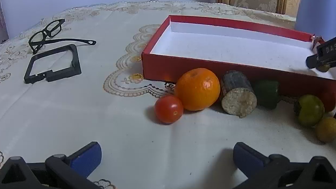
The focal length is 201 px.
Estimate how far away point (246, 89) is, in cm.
17.5
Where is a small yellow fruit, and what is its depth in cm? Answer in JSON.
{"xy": [328, 129], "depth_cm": 14.3}
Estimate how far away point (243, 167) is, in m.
0.11
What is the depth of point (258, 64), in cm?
27.4
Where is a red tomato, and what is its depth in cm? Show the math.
Pixel: (168, 109)
Opposite edges: (154, 115), (182, 103)
Apparent size = √((182 − 154)² + (115 − 103)²) = 30 px
True size ≈ 2.6 cm
Depth = focal length × true size ÷ apparent size = 201 × 2.6 ÷ 30 = 17.4 cm
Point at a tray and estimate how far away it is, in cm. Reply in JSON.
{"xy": [163, 65], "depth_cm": 22.3}
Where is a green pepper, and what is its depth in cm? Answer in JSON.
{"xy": [266, 92], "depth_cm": 18.9}
